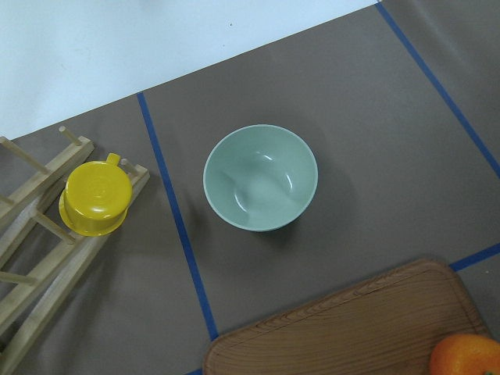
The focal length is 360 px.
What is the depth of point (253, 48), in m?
0.568
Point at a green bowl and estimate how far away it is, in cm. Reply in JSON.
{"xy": [261, 171], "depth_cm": 47.7}
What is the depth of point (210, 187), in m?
0.432
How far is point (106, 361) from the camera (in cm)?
41.7
